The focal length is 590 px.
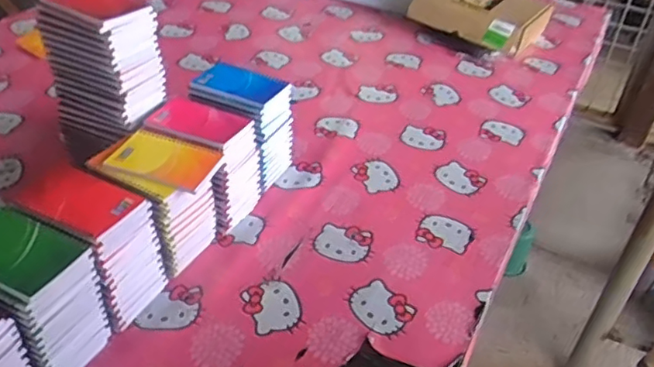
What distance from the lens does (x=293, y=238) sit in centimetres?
87.1

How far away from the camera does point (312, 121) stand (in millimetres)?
1140

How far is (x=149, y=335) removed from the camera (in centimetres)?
72.2

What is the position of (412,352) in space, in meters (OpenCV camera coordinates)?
(0.105, 0.208, 0.729)

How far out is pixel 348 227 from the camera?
0.904 m

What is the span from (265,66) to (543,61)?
70.3 centimetres

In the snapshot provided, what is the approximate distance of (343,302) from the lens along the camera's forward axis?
78.6 centimetres

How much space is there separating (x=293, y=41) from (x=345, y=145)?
0.461 m

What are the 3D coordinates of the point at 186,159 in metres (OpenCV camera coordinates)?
(-0.184, -0.031, 0.775)

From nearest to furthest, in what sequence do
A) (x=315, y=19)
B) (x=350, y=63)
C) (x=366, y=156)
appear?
(x=366, y=156), (x=350, y=63), (x=315, y=19)

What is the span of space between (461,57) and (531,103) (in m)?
0.235

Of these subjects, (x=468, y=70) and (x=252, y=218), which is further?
(x=468, y=70)

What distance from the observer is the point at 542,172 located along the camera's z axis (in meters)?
1.063

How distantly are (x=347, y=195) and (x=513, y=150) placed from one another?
37.1cm

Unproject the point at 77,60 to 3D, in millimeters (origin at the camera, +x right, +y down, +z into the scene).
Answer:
(-341, -168, 809)

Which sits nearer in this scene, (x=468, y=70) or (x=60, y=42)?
(x=60, y=42)

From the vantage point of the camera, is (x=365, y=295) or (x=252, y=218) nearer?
(x=365, y=295)

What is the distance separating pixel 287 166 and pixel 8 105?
568 mm

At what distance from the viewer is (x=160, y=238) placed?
74.7 cm

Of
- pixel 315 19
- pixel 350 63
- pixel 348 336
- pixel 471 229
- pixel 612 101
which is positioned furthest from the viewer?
pixel 612 101

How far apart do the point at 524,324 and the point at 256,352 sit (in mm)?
1511

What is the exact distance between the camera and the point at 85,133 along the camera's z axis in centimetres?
89.0

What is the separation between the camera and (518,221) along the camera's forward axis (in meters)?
0.945
